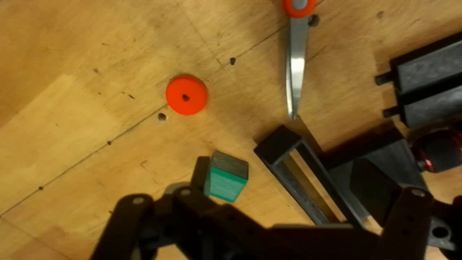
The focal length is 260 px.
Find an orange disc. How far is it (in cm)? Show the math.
Location: (186, 90)
Edges: (165, 95), (207, 95)
Size in the image = 207 − 165 = 42 px
Real size ≈ 3.7 cm
Distance from the camera = focal length × real size ÷ size in the image = 260 × 3.7 ÷ 42 = 22.9 cm
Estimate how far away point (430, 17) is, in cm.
19.8
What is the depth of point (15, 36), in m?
0.226
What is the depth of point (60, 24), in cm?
21.8
